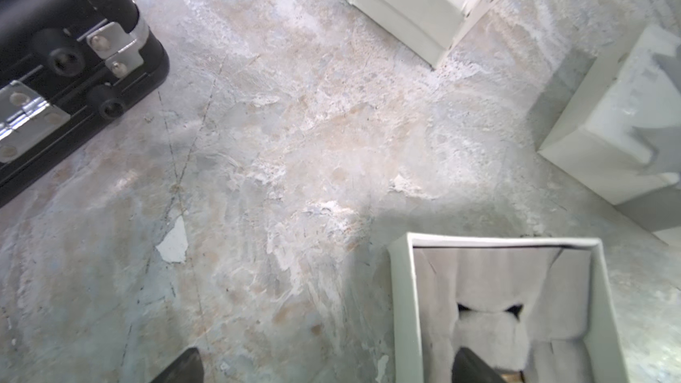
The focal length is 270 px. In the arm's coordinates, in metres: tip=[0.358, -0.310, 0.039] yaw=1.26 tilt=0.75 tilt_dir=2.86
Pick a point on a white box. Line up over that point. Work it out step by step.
White box: pixel (603, 345)
Where the gripper would land: (329, 340)
Offset right in the picture ≈ 0.096 m
Offset up in the picture ≈ 0.002 m
Picture right, in the arm's axes = (cos(yaw), sin(yaw)) = (cos(1.26), sin(1.26)) = (0.306, 0.952)
Picture up, in the arm's axes = (-sin(yaw), cos(yaw)) = (-0.952, 0.306)
Move = offset right * picture right + offset up * picture up = 0.096 * (0.306, 0.952) + 0.002 * (-0.952, 0.306) = (0.027, 0.092) m
Goal = tip + move = (0.358, -0.310) + (0.027, 0.092) = (0.385, -0.218) m
Distance to move = sqrt(0.027^2 + 0.092^2) = 0.096 m
Lined up already (within 0.02 m)? 0.096 >= 0.02, so no
